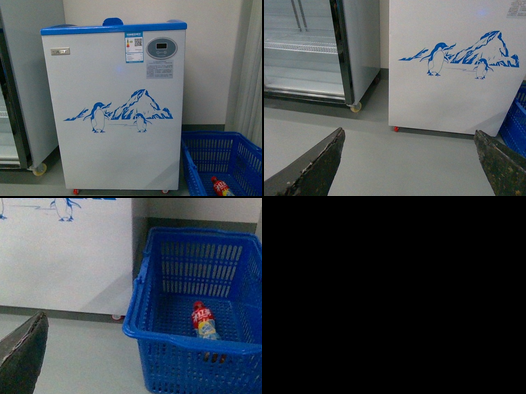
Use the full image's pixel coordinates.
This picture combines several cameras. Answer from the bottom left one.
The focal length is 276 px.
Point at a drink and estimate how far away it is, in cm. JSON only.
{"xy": [204, 320], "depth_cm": 77.3}
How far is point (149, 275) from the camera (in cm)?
73.8
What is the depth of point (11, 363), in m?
0.076
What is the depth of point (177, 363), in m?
0.579
